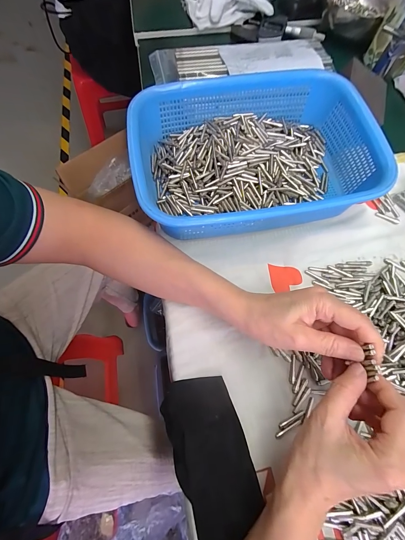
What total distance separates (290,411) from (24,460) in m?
0.36

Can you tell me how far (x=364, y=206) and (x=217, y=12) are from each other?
0.45 metres

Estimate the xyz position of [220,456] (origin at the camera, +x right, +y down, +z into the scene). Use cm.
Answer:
(1.6, 17.4, 24.9)

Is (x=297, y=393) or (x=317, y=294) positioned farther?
(x=297, y=393)

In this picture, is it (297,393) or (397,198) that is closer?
(297,393)

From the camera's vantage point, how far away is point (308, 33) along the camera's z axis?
1.601 ft

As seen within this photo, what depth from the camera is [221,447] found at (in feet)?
0.82

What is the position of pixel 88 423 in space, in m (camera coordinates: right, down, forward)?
(-0.199, 0.268, 0.457)

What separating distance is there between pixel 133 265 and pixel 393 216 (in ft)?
1.11

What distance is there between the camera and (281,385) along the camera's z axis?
0.28 meters

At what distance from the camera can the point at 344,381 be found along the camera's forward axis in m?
0.21

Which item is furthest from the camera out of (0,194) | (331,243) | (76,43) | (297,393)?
(76,43)

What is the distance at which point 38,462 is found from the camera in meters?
0.37

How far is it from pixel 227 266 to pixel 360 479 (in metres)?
0.22

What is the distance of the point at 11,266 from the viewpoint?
54.8 cm

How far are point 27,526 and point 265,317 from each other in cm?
42.9

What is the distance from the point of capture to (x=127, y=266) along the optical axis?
28.5 centimetres

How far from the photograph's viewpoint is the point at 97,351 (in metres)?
0.79

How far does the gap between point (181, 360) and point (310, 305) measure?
5.67 inches

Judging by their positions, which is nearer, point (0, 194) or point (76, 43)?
point (0, 194)

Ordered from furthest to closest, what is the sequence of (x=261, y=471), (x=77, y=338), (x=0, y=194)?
1. (x=77, y=338)
2. (x=261, y=471)
3. (x=0, y=194)

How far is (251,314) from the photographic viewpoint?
0.24 m

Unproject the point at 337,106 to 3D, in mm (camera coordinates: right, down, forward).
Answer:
(178, -214, 367)
